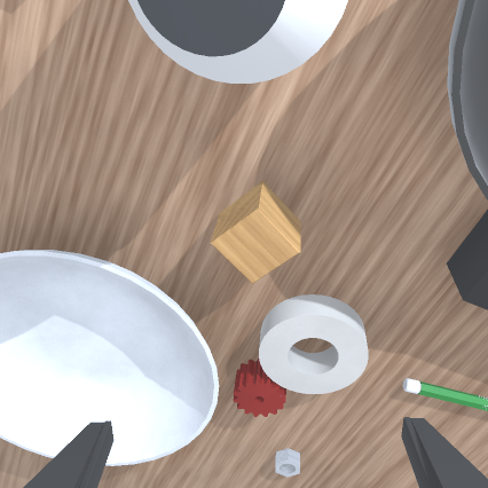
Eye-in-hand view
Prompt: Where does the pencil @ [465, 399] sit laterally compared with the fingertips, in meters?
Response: 0.142 m right

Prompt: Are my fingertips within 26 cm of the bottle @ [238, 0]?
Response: yes

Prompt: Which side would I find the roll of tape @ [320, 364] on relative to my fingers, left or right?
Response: right

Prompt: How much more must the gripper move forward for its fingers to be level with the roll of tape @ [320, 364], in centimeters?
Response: around 15.3 cm

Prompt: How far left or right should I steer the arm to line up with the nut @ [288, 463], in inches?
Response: 0.9 in right

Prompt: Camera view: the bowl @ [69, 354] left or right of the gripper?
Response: left

